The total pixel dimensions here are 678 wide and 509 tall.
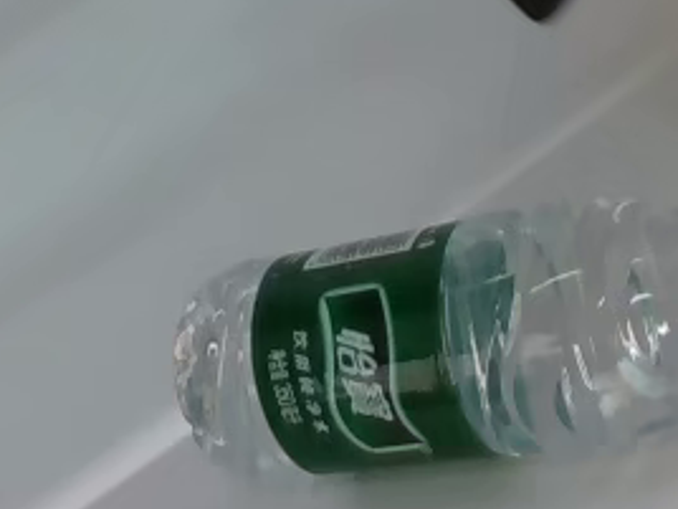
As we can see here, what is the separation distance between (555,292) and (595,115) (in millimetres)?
155

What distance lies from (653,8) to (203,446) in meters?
0.23

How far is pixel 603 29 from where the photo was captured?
54.9 cm

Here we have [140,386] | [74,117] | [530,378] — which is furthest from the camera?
[74,117]

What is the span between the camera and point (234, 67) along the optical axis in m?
0.67

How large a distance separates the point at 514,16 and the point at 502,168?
0.334 ft

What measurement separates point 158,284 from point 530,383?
217 millimetres

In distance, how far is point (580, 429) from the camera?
14.65 inches

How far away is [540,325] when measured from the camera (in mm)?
366

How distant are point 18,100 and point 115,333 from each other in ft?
0.83

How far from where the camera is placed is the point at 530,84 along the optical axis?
542 mm

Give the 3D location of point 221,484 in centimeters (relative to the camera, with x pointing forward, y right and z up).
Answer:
(44.9, -3.4, -6.7)

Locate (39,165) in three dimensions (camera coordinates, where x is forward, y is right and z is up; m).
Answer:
(0.683, -0.135, 0.040)

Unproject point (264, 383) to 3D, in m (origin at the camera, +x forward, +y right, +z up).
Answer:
(0.400, -0.019, -0.034)

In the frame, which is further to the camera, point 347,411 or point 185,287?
point 185,287

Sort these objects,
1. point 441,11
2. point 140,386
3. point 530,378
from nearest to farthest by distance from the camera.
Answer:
point 530,378 → point 140,386 → point 441,11

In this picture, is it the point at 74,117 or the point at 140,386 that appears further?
the point at 74,117

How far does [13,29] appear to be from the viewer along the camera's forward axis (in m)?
0.84

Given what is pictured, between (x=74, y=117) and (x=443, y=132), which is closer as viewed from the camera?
(x=443, y=132)

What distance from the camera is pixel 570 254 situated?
0.37m

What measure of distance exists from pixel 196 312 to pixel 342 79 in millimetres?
212

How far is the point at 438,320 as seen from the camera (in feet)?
1.23

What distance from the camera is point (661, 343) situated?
361mm
